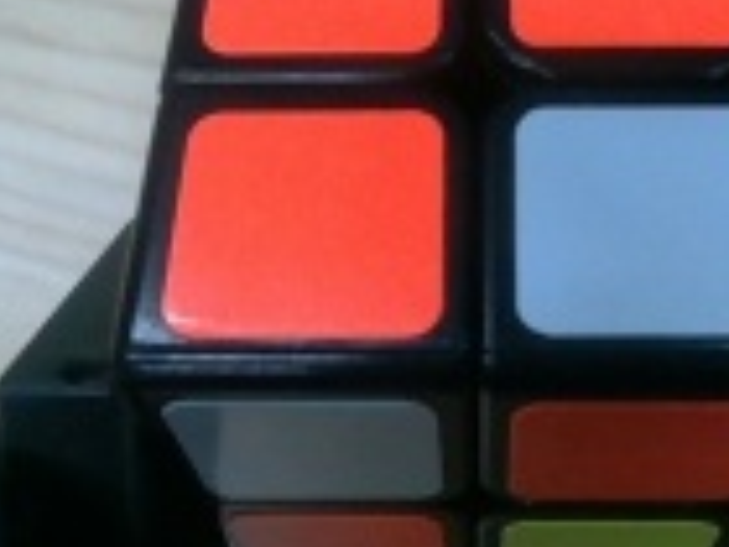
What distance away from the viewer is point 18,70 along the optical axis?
0.573 ft

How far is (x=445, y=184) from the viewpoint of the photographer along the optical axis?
0.06 metres

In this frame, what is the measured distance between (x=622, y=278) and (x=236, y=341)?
0.02 metres

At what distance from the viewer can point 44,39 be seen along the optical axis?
0.581 ft

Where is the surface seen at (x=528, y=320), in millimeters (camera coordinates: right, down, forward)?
(8, 2, 57)

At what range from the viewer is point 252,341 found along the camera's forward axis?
0.06 meters

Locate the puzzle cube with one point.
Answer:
[637,85]

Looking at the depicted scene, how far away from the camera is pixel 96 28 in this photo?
177 millimetres

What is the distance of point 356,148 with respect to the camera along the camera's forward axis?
0.204 ft

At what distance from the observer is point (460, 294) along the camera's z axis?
0.190 feet

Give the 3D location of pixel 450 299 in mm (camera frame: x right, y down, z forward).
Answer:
(5, 1, 58)

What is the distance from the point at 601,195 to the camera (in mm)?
59
